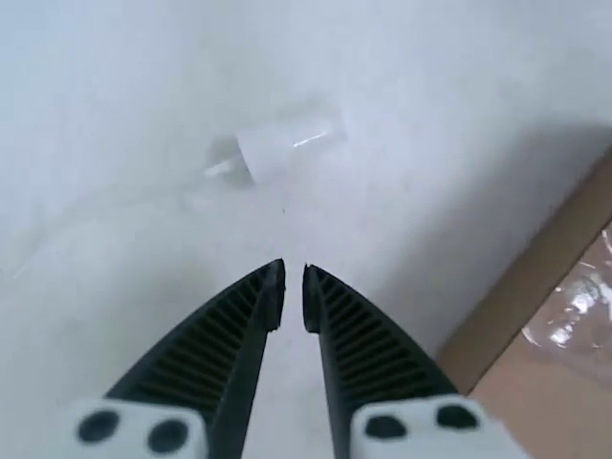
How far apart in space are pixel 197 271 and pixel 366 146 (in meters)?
0.10

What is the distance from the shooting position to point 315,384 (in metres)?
0.18

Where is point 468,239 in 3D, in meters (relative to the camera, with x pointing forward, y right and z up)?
(0.196, 0.070, -0.004)

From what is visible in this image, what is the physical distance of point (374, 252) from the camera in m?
0.20

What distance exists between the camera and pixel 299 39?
20.5 centimetres

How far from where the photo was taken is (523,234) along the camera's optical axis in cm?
19.7

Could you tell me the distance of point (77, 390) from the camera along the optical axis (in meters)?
0.19

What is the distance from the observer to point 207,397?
3.41 inches

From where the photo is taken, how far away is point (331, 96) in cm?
20.3

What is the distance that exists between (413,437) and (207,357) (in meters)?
0.05

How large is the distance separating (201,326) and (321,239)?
9.8 centimetres

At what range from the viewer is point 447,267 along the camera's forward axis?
7.68 inches

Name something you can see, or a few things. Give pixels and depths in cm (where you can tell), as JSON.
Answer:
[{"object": "cardboard box", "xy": [550, 297]}, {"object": "counter", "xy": [106, 106], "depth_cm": 20.5}]

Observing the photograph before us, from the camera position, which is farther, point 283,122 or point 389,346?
point 283,122

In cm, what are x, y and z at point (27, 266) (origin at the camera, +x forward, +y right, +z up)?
(20.0, -13.3, -1.7)

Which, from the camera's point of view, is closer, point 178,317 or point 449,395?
point 449,395

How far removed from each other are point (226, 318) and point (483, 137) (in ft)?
0.49
